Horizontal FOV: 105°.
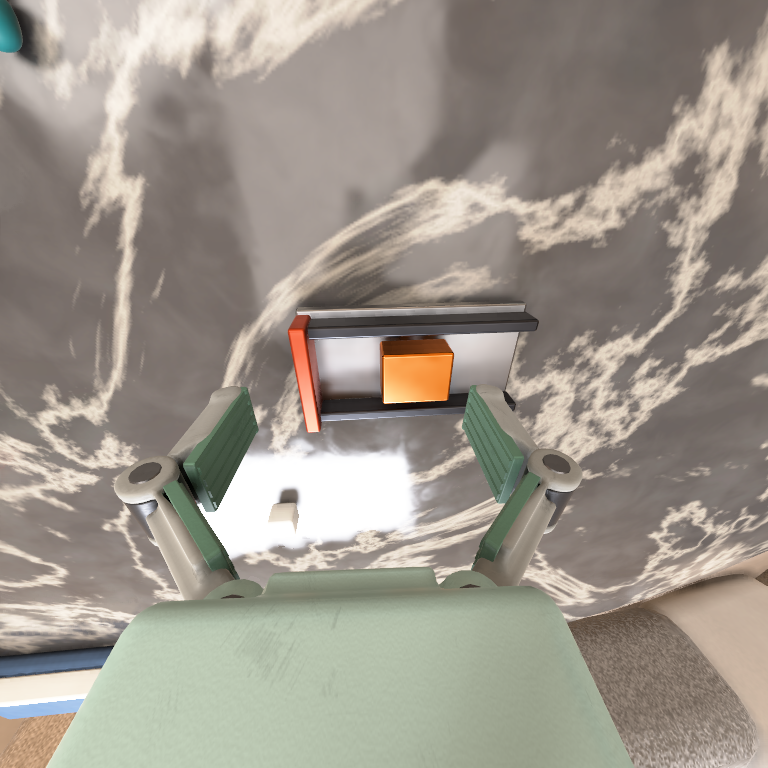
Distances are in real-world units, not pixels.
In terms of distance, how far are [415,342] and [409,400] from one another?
1.51 inches

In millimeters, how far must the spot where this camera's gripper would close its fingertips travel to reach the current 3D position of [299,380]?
61

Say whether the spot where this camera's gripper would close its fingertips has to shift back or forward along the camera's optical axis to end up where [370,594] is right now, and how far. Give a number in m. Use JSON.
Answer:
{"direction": "back", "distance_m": 0.085}

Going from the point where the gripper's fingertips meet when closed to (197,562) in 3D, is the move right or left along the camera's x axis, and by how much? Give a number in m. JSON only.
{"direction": "left", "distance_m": 0.032}

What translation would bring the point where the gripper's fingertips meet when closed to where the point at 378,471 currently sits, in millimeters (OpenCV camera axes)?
(5, 74, 148)

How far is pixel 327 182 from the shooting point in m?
0.161

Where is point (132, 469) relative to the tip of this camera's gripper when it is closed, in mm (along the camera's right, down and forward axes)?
(-63, 14, -50)

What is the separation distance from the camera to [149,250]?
0.172 meters

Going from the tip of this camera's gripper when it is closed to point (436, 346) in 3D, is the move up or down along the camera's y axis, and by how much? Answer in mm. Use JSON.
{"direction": "up", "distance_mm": 34}

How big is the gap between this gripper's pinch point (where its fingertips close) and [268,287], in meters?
0.109

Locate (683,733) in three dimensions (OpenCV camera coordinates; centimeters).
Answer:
(80.9, 94.4, 79.6)

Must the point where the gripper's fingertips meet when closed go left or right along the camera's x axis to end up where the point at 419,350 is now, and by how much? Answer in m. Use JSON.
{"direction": "right", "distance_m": 0.032}

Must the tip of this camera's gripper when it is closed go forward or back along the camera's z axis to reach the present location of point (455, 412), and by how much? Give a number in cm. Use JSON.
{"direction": "forward", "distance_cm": 7.6}

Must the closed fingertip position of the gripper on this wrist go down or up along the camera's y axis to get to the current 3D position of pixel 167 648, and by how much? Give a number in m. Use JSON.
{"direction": "down", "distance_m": 0.028}

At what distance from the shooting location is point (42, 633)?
1.305 feet

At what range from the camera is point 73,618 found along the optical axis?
38.3 centimetres

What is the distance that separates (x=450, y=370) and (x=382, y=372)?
1.69 inches

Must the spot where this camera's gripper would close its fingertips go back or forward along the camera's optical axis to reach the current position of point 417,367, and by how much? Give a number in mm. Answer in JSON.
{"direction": "forward", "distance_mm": 47}

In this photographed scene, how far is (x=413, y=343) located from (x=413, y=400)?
0.038 metres

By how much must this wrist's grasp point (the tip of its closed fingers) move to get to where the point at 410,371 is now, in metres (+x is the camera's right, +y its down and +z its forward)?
(0.027, -0.018, 0.048)
